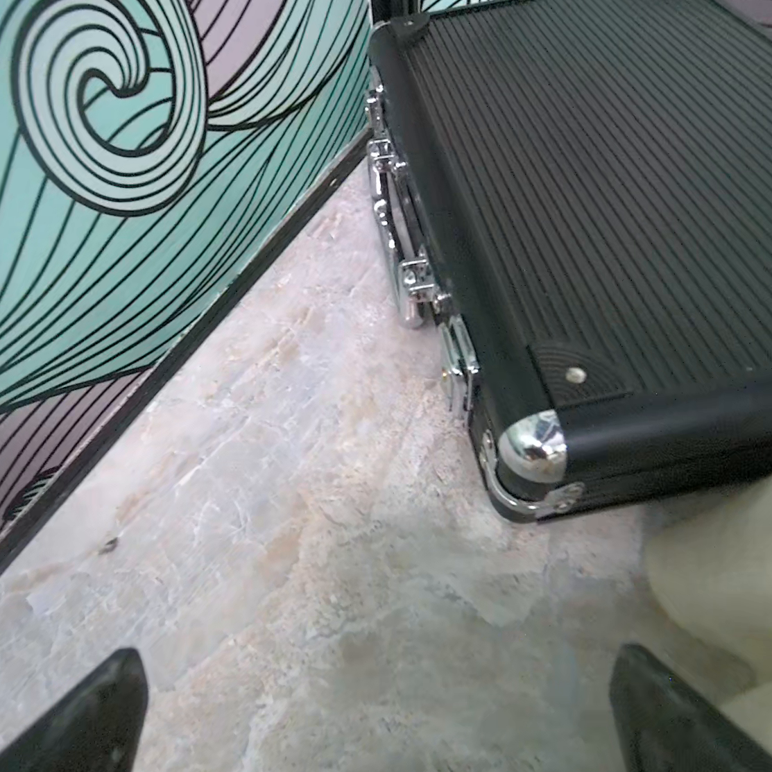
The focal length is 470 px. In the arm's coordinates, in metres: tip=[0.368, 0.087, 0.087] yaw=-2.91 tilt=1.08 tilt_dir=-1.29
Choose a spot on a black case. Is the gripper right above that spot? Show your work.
Black case: pixel (692, 209)
Where the gripper would land: (402, 690)
Error right in the image ≈ 0.119 m
Error up in the image ≈ 0.143 m
Image right, in the arm's axes = (cos(yaw), sin(yaw)) = (cos(-2.91), sin(-2.91)) = (-0.973, -0.230)
Image up, in the arm's axes = (-sin(yaw), cos(yaw)) = (0.230, -0.973)
Move = error right * image right + error up * image up = 0.119 * (-0.973, -0.230) + 0.143 * (0.230, -0.973) = (-0.083, -0.167) m
New position = tip + move = (0.368, 0.087) + (-0.083, -0.167) = (0.285, -0.080) m
Length of the move = sqrt((-0.083)^2 + (-0.167)^2) = 0.186 m
Lined up (within 0.02 m)? 0.186 >= 0.02, so no
